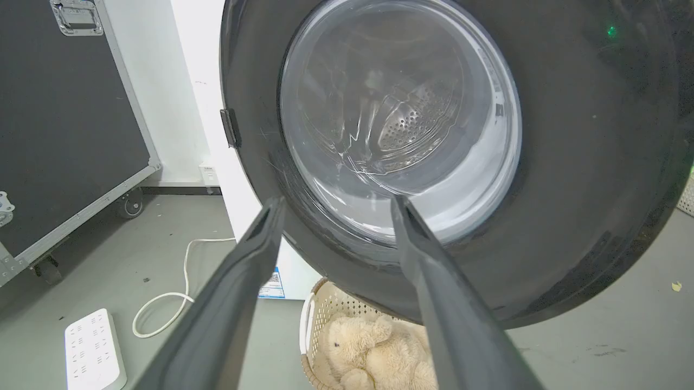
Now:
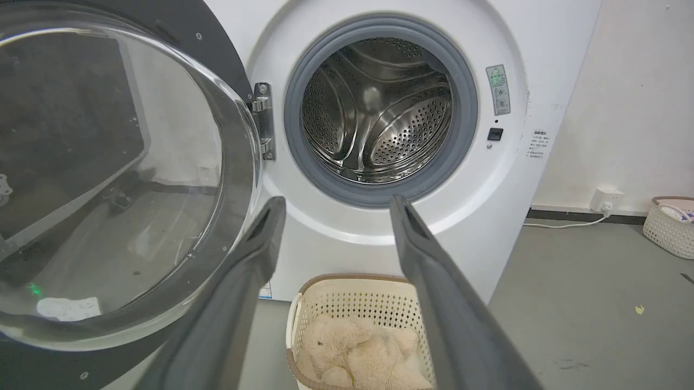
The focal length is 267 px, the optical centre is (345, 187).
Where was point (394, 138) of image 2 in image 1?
[402, 122]
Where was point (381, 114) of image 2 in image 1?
[386, 96]
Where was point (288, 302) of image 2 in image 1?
[301, 301]
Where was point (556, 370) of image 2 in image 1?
[590, 358]
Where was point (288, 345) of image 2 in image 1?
[303, 350]
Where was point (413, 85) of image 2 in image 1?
[418, 63]
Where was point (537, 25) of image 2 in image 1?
out of view
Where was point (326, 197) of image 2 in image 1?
[331, 190]
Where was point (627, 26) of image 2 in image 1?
out of view
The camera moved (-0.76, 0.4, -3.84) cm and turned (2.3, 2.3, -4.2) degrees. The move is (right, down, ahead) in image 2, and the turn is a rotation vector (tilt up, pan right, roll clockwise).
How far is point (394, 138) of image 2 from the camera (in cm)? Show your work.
Same point in image 1: (402, 122)
Lens distortion: small
With the camera's turn undone = (402, 122) rotated by (-2.3, -2.3, 4.2) degrees = (395, 138)
Shift in x = 395 - 394 = 1 px, too small to triangulate
Depth: about 79.8 cm
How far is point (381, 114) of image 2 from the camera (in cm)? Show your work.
Same point in image 1: (386, 96)
Lens distortion: small
With the camera's turn undone = (386, 96) rotated by (-2.3, -2.3, 4.2) degrees = (381, 111)
Shift in y = 111 - 114 = -3 px, too small to triangulate
Depth: about 80.6 cm
